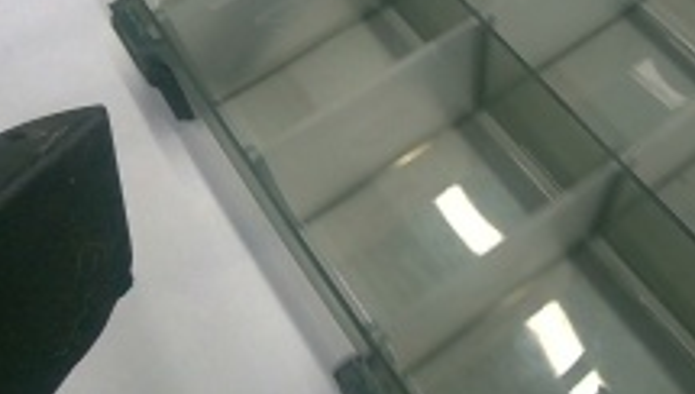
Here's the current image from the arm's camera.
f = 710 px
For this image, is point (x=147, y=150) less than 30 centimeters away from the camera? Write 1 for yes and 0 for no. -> 1
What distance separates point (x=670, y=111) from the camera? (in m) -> 0.188 meters, roughly.
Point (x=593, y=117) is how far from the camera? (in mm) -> Maybe 190 millimeters.
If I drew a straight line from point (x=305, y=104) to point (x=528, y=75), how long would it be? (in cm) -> 7.5 centimeters or so.
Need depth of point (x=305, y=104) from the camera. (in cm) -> The depth is 20.7 centimeters.
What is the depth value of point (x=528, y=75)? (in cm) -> 15.4 centimeters.
